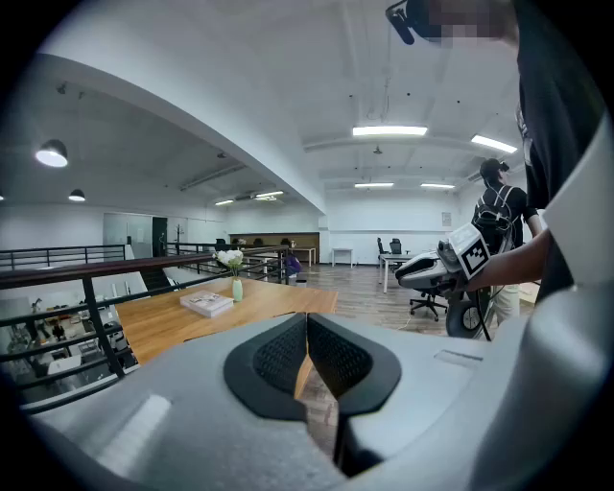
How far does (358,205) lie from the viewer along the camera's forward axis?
576.0cm

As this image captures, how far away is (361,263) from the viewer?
5805mm

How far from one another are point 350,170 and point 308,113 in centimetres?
275.6

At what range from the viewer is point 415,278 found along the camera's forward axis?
25.6 centimetres

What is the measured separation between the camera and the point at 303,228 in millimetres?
6341

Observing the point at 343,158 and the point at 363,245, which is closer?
the point at 343,158

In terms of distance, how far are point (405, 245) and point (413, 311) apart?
4.317m

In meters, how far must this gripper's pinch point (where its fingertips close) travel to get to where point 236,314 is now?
0.708

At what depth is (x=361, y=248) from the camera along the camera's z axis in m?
5.800

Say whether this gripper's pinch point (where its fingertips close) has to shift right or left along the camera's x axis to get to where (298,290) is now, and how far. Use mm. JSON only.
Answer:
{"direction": "left", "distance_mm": 66}

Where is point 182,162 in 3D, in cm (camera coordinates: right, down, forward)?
(-395.6, -260.6, 342.1)

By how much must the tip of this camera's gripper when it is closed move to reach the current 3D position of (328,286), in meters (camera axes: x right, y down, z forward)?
(0.544, 1.014, 3.415)

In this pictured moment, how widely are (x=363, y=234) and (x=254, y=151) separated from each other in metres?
5.154

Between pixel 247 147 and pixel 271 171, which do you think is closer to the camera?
pixel 247 147

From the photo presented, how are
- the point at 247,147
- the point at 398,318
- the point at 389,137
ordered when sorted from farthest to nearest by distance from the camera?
the point at 389,137 → the point at 398,318 → the point at 247,147

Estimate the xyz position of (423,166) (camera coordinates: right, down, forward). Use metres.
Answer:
(3.916, -2.599, 3.723)

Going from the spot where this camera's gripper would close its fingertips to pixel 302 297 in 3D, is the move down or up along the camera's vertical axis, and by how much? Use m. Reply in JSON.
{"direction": "down", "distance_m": 0.297}

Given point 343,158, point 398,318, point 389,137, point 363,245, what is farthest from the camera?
point 363,245

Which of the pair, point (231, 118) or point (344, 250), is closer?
point (231, 118)

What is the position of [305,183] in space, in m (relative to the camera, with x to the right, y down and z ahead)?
(-0.026, -1.593, 3.659)

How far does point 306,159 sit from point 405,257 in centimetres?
354.0

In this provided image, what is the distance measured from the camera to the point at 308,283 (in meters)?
3.792

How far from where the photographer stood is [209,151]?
3.226 metres

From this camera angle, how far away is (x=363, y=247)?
5.776m

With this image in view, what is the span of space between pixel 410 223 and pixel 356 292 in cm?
430.1

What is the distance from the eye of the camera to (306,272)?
489.3cm

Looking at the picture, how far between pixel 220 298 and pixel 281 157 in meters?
2.553
